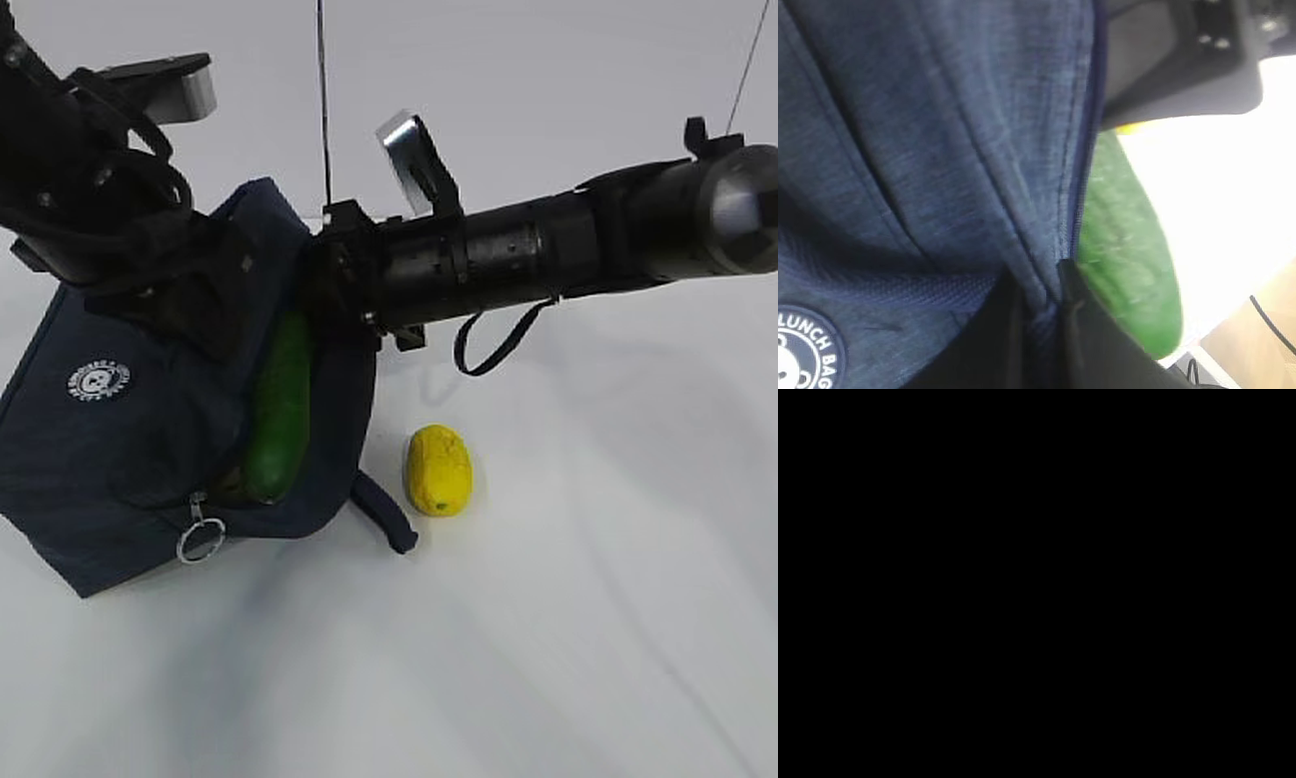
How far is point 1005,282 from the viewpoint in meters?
0.102

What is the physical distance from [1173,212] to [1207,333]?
9.8cm

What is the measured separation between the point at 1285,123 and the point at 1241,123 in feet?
0.144

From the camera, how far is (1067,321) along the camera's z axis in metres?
0.087

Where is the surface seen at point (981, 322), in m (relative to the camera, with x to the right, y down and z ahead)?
(-0.011, 0.025, 0.086)

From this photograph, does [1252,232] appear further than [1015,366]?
Yes

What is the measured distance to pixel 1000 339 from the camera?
80mm

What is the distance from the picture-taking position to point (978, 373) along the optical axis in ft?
0.227

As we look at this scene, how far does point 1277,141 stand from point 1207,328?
0.159 meters

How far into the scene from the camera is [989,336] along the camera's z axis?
81 millimetres

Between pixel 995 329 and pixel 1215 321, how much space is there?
1.005ft

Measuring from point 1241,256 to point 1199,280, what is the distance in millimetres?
42

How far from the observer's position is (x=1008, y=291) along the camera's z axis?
98 millimetres

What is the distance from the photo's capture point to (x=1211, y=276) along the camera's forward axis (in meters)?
0.339

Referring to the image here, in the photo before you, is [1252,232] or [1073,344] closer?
[1073,344]

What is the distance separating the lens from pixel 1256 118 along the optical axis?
0.346 meters

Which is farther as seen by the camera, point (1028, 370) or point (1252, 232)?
point (1252, 232)

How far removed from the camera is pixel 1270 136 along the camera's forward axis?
35.1 cm

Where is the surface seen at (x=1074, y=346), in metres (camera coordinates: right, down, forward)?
(0.007, 0.027, 0.078)

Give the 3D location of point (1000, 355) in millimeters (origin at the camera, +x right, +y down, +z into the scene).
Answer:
(-6, 27, 75)

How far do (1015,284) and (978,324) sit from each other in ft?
0.054
